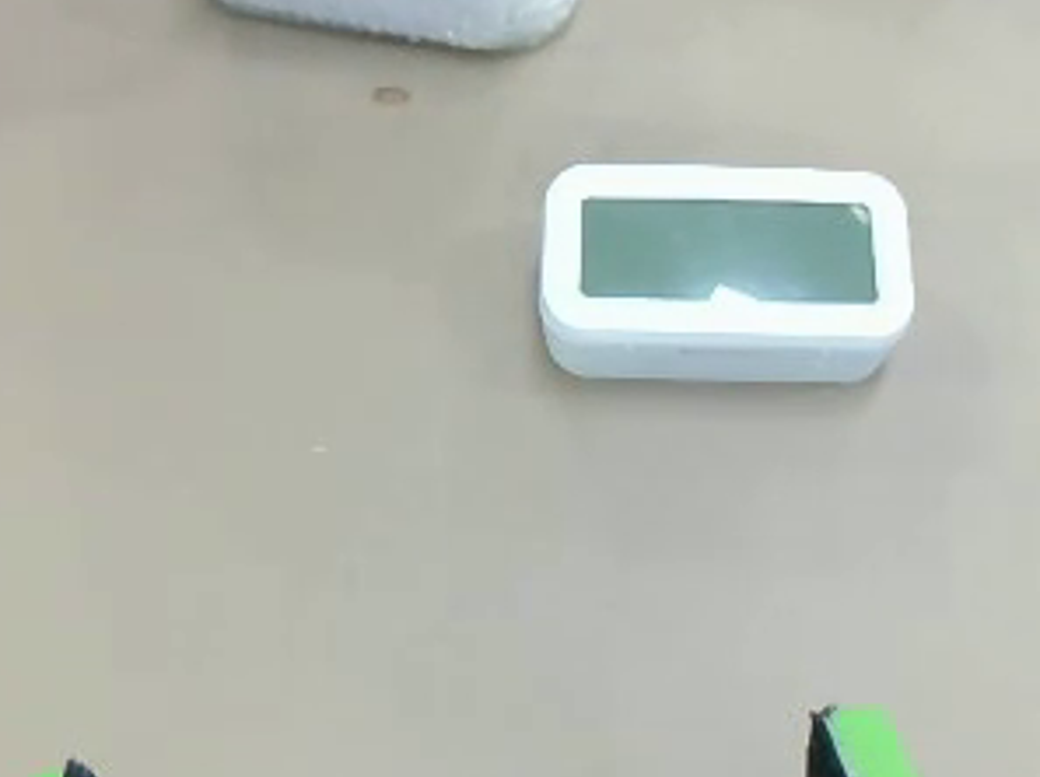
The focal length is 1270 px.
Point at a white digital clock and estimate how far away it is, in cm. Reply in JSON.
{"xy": [730, 274], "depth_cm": 44.4}
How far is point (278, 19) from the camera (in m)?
0.560
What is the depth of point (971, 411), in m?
0.461
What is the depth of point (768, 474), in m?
0.464
